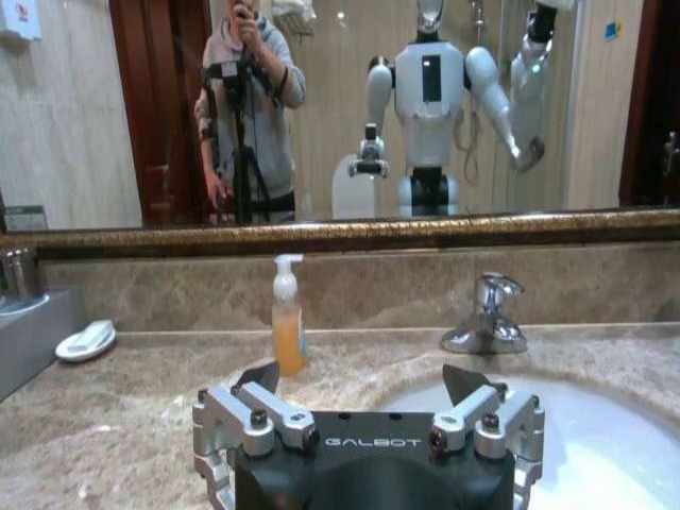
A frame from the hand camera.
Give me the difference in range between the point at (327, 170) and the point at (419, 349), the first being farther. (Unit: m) 2.362 m
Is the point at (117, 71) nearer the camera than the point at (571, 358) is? no
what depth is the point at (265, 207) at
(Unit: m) 1.722 m
